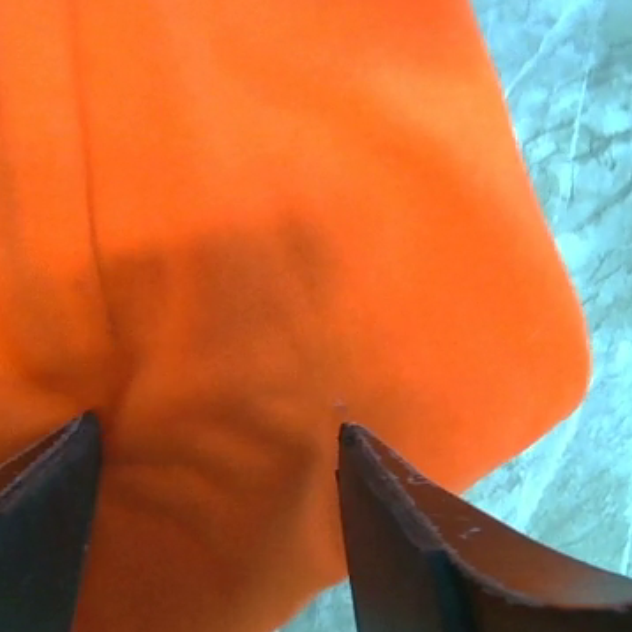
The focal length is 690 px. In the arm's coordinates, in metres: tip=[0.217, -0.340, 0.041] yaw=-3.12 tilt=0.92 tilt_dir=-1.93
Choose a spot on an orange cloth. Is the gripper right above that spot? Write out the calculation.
Orange cloth: pixel (179, 180)
Going straight down, the gripper lands at: (203, 430)
Error right in the image ≈ -0.007 m
Error up in the image ≈ 0.055 m
Image right, in the arm's axes = (cos(yaw), sin(yaw)) = (cos(-3.12), sin(-3.12)) = (-1.000, -0.022)
Image up, in the arm's axes = (-sin(yaw), cos(yaw)) = (0.022, -1.000)
Move = error right * image right + error up * image up = -0.007 * (-1.000, -0.022) + 0.055 * (0.022, -1.000) = (0.008, -0.055) m
New position = tip + move = (0.217, -0.340) + (0.008, -0.055) = (0.225, -0.395) m
Distance to move = sqrt(0.008^2 + (-0.055)^2) = 0.056 m
Lined up (within 0.02 m)? 0.056 >= 0.02, so no
